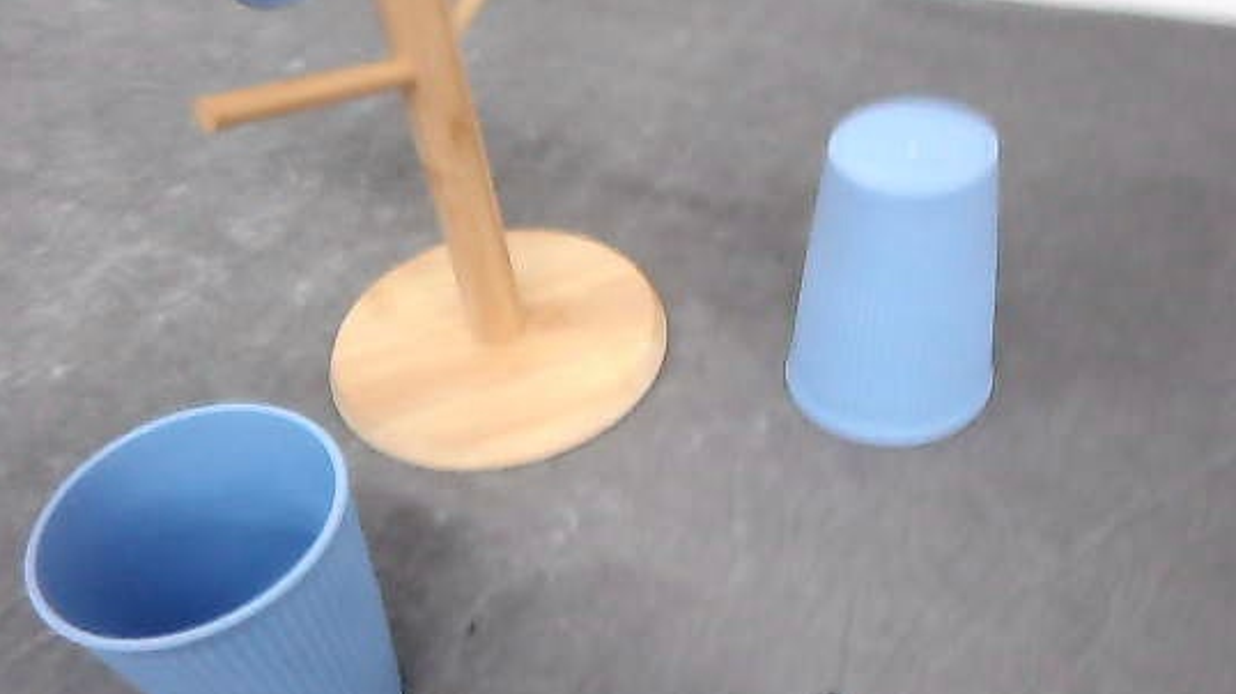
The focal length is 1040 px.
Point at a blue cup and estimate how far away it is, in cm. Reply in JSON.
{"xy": [196, 557], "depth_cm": 32.9}
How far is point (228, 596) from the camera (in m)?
0.343
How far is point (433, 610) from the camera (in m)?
0.379
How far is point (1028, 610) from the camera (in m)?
0.354
